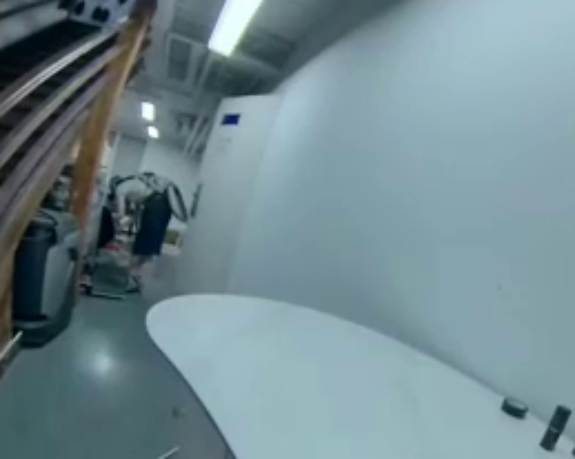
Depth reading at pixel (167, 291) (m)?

Around 3.4 meters.

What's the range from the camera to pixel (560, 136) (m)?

Approximately 0.6 meters.

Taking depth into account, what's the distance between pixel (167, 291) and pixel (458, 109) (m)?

It's about 3.1 meters.

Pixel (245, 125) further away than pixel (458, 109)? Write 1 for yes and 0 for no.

1

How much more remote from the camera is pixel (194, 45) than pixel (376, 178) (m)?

Close to 2.0 meters.

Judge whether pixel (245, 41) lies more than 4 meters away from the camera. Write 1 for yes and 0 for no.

0

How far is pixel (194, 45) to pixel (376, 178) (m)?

2.8 meters or so.

